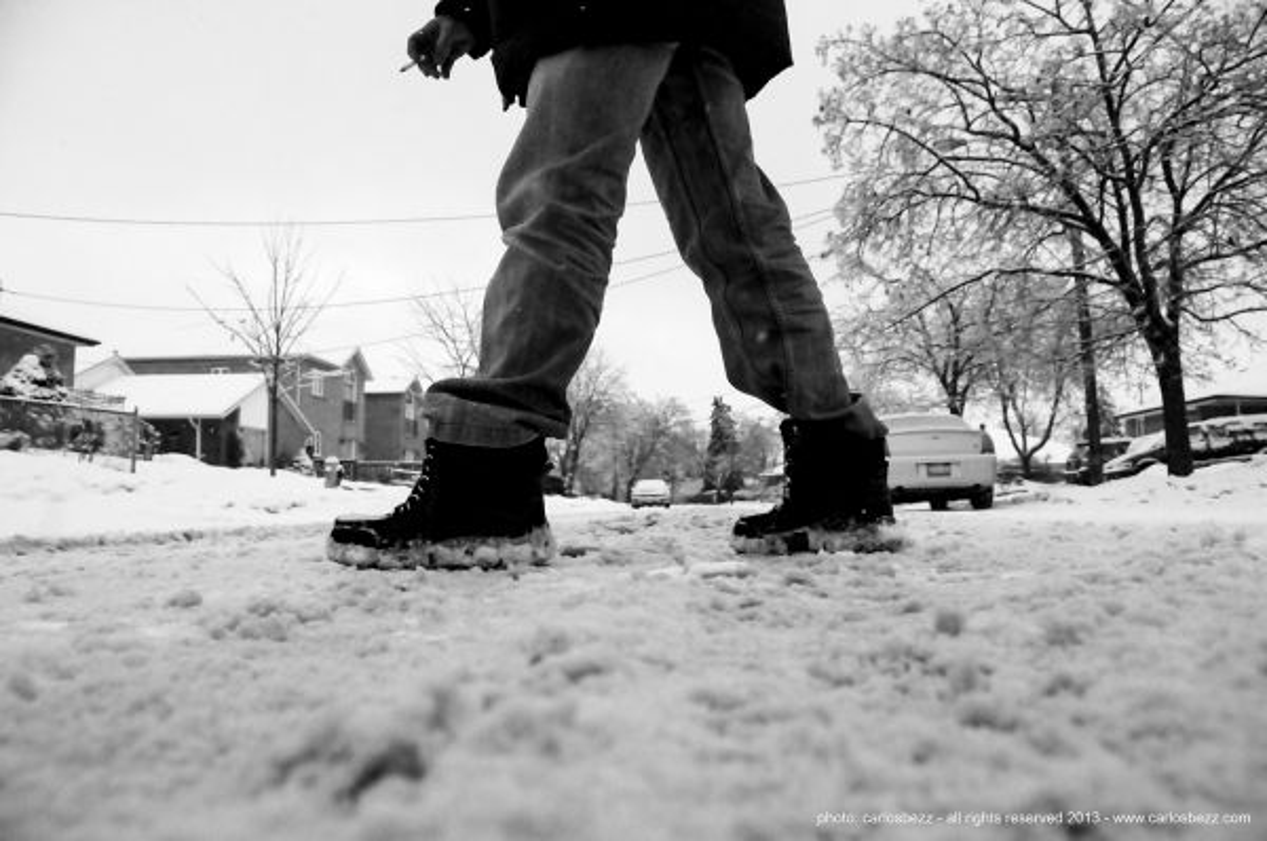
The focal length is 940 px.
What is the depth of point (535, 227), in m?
1.329
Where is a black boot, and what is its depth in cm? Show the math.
Pixel: (457, 514)
Opposite edges: (326, 552), (541, 491)
Apparent size = √((541 - 326)² + (552 - 491)²) = 223 px
True size ≈ 30.8 cm
Distance from the camera = focal length × true size / apparent size = 940 × 30.8 / 223 = 129.8 cm
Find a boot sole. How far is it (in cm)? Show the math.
Pixel: (450, 552)
Opposite edges: (326, 556), (554, 548)
Apparent size = √((554 - 326)² + (556 - 548)²) = 228 px
True size ≈ 31.2 cm
Distance from the camera = focal length × true size / apparent size = 940 × 31.2 / 228 = 128.6 cm
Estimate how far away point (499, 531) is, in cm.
129.8
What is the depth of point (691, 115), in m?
1.498
